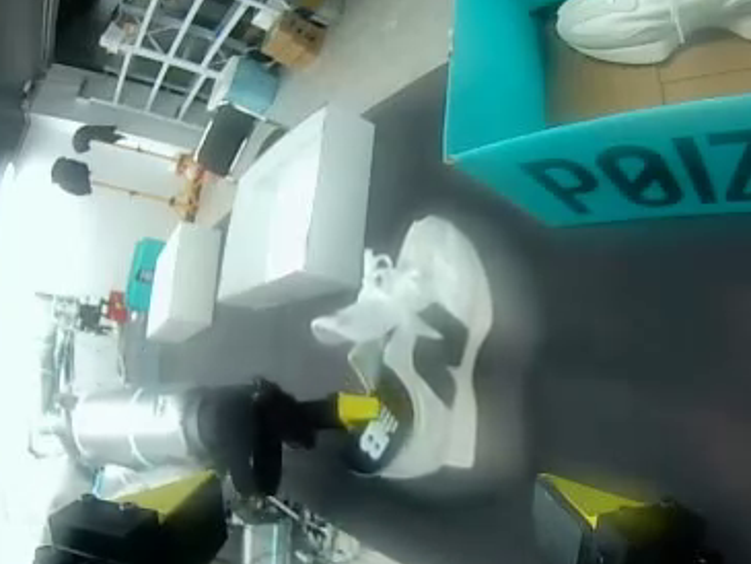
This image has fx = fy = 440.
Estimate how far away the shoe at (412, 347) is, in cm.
46.7
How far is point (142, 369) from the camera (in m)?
2.20
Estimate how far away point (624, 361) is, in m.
0.33
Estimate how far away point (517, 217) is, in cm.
44.4
